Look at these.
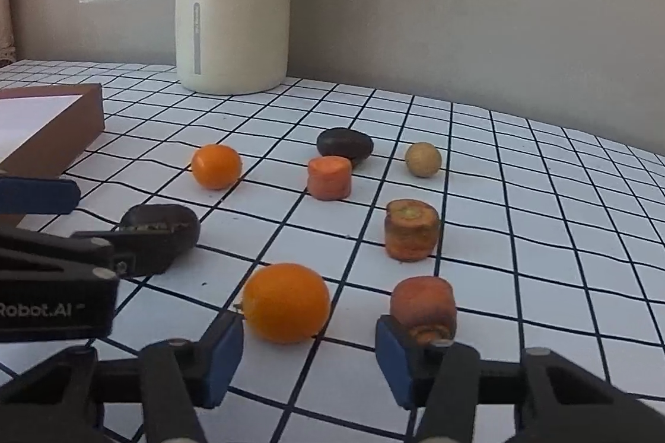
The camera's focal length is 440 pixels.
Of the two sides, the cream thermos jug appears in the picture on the left.
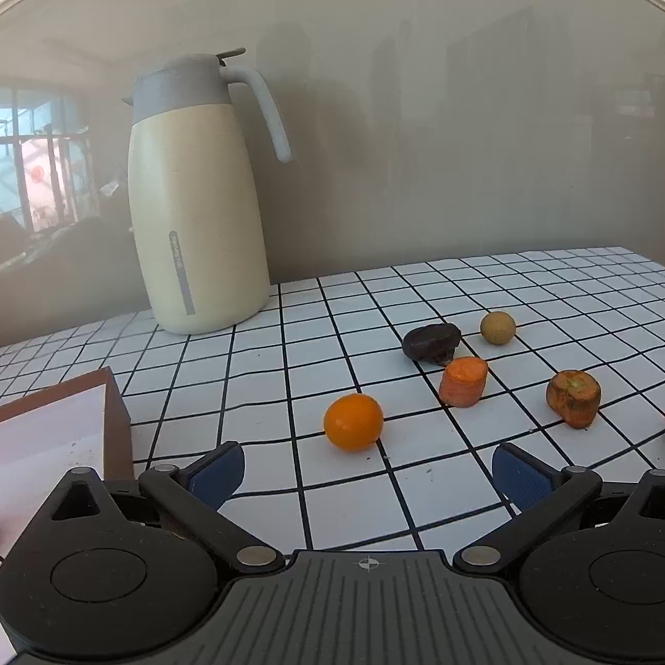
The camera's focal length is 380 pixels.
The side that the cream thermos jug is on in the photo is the left.
